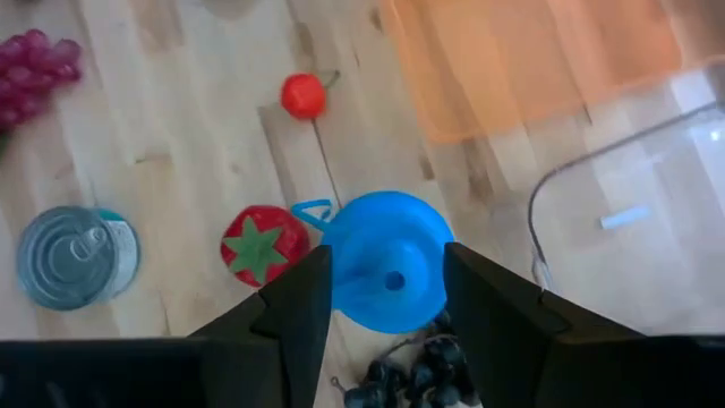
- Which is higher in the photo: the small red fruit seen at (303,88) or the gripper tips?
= the small red fruit seen at (303,88)
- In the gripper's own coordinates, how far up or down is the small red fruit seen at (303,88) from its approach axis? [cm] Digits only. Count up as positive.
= 3.6
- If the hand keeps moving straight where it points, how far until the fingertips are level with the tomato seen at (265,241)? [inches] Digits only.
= 5.6
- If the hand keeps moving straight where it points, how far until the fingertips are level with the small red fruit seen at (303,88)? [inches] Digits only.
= 8.5
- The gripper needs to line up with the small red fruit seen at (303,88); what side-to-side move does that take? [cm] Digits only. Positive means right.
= -5.8
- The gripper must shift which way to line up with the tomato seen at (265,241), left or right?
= left
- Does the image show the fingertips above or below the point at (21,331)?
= above
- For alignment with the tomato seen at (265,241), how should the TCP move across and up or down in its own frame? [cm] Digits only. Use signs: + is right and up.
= (-7.9, -6.4)
